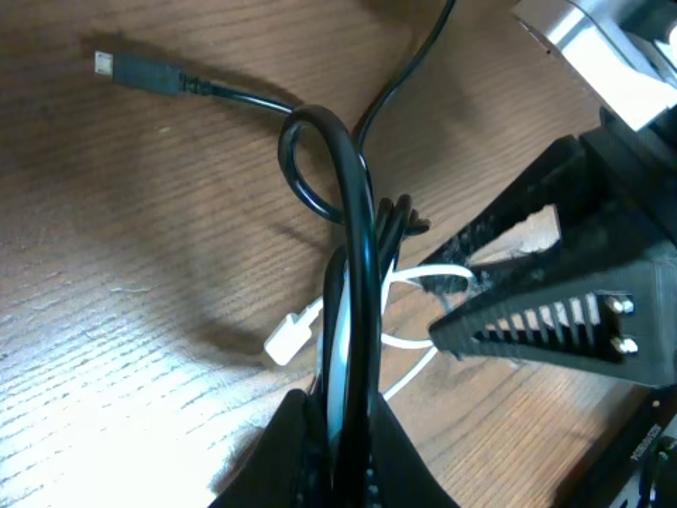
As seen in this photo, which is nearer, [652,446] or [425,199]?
[425,199]

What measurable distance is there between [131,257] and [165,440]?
0.242 feet

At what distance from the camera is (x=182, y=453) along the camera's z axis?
18.4cm

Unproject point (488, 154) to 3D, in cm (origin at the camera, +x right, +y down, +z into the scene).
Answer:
(9.1, -6.0, 27.7)

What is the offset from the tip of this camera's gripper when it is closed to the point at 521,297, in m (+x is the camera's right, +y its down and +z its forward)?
(0.059, -0.020, 0.049)

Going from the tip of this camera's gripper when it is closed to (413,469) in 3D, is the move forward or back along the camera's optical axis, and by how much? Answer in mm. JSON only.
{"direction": "back", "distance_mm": 32}

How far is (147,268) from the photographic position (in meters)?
0.173

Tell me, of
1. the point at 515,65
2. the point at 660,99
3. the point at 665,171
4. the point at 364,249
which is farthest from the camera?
the point at 515,65

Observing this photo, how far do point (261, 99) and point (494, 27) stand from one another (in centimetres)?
16.8

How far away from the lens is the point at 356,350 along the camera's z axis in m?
0.081

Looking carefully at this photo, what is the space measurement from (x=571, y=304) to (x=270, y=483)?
12.0cm

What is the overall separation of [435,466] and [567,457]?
0.478ft

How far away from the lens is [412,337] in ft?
0.820

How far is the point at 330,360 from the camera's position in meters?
0.085

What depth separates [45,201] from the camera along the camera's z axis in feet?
0.503

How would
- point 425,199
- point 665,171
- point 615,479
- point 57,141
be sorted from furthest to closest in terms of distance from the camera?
1. point 615,479
2. point 425,199
3. point 57,141
4. point 665,171

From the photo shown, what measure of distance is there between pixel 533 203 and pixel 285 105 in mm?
110

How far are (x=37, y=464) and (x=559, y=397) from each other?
1.059 ft

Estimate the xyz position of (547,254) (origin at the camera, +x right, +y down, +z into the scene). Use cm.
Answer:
(6.6, 0.0, 14.4)

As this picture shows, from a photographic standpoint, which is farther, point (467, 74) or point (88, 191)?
point (467, 74)

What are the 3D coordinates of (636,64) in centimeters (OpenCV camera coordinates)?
(7.1, -4.5, 10.9)

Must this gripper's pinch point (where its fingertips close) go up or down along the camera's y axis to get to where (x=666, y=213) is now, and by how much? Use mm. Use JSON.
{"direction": "up", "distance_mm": 45}

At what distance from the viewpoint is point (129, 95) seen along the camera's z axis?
16.5cm

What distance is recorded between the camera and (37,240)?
0.500ft

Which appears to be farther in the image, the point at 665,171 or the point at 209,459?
the point at 209,459

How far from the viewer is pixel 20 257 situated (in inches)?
5.91

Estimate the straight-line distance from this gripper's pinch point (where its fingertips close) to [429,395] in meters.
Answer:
0.180
